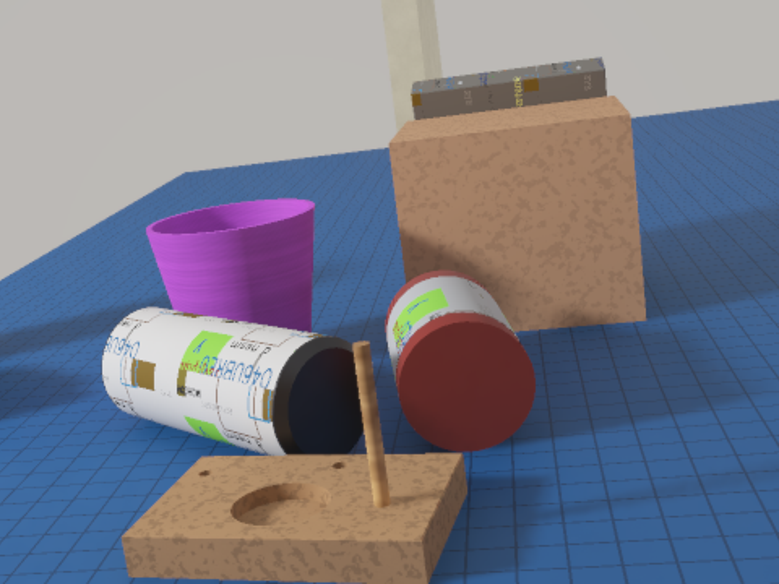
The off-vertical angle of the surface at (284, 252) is 9°.
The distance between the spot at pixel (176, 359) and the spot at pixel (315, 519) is 5.4 in.
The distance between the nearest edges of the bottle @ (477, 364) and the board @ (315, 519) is 1.2 in.
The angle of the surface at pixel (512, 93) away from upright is 14°.
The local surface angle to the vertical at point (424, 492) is 90°.
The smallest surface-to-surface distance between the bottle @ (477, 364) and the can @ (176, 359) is 0.4 in.
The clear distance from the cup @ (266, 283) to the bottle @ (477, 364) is 2.0 in.
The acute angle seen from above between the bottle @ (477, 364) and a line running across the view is 87°.
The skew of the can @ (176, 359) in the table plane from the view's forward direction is 44°.
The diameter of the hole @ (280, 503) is 1.4 in.
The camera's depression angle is 14°.
